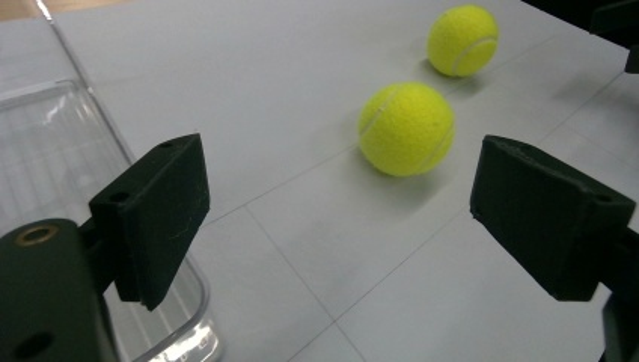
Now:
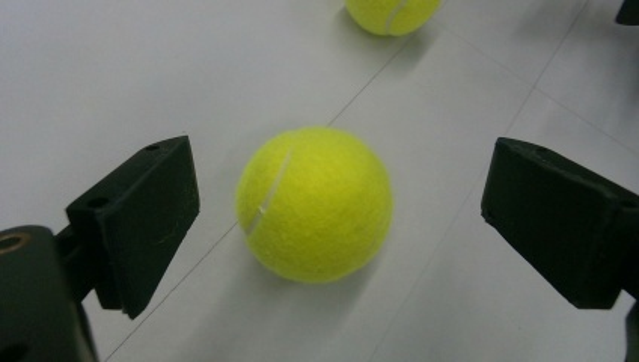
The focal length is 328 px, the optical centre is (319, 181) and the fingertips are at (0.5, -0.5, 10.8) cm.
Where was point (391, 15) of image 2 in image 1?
[457, 59]
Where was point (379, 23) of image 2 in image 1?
[448, 65]
